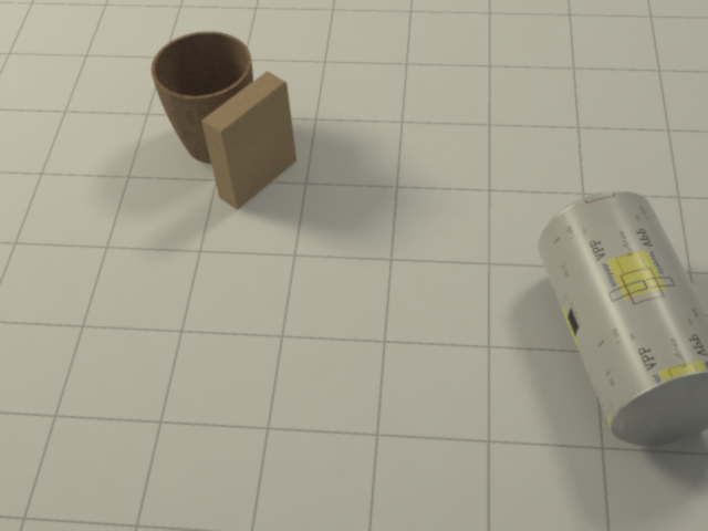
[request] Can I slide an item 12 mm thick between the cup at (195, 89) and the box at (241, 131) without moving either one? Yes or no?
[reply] No
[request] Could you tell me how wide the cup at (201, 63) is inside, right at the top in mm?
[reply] 57 mm
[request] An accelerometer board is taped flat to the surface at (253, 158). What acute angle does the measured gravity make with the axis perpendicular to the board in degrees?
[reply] 90 degrees
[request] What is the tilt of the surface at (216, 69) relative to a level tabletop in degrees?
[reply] 83 degrees
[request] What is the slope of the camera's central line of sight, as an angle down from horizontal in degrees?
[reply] 53 degrees
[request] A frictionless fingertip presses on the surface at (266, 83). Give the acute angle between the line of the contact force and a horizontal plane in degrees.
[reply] 90 degrees
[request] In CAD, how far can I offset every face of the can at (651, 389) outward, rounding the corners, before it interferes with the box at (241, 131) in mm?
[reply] 171 mm
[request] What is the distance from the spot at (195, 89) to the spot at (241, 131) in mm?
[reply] 88 mm
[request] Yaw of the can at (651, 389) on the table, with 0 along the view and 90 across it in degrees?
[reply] 8 degrees
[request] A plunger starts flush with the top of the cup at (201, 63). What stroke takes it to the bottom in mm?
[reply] 60 mm
